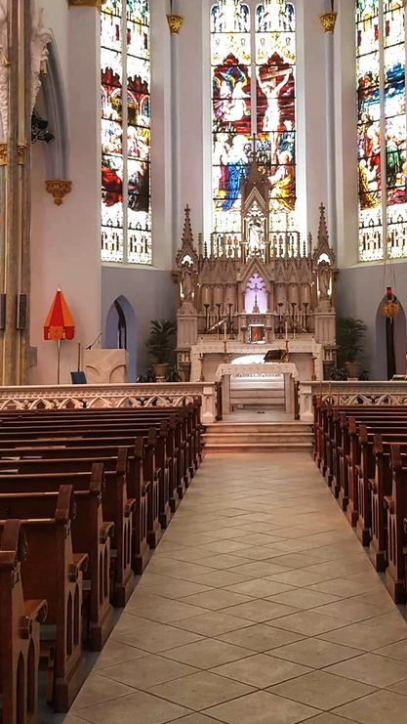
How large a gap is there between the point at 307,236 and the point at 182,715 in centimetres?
2294

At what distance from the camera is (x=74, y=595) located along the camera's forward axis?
5.14 metres

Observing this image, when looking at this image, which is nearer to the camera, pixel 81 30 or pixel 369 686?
pixel 369 686

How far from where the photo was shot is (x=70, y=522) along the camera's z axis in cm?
531

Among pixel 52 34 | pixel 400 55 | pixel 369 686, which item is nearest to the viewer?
pixel 369 686

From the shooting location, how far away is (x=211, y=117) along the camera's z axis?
92.1ft

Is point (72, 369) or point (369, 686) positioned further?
point (72, 369)

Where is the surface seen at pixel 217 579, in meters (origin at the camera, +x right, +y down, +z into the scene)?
(0.10, 1.56, 7.18)

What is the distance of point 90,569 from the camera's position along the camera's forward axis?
575 cm

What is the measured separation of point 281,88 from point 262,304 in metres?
6.90

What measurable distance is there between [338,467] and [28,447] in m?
4.27

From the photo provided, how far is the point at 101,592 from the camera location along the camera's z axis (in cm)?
602

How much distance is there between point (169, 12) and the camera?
2738 cm

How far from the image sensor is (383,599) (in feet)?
21.7

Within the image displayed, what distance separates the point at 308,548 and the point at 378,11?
71.0ft

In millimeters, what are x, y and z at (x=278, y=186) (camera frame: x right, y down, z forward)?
(2197, -5142, 28031)

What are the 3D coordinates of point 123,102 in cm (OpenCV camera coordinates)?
(-221, -713, 2623)

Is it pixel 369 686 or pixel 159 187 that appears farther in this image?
pixel 159 187

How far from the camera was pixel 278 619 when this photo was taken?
6092mm

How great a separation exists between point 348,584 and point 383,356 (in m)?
19.7

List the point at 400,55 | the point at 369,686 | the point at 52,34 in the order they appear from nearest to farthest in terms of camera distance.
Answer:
the point at 369,686
the point at 52,34
the point at 400,55

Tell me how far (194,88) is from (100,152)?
230 inches

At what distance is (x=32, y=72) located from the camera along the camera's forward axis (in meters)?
18.5
